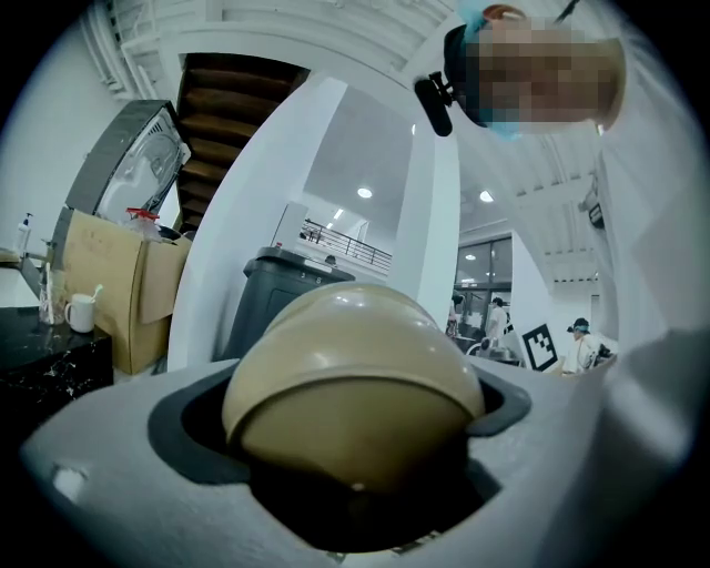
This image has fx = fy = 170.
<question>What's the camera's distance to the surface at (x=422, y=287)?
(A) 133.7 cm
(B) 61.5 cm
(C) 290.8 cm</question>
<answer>B</answer>
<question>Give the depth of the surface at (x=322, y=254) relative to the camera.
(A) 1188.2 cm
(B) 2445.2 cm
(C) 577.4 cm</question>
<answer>C</answer>
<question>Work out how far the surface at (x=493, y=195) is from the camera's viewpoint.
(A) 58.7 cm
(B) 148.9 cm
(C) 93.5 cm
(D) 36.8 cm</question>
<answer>B</answer>
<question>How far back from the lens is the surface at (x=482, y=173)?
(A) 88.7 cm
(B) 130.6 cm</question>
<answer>B</answer>
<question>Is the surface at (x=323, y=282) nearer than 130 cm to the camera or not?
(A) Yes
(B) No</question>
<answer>A</answer>
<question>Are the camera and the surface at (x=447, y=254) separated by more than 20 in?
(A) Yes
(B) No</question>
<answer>A</answer>
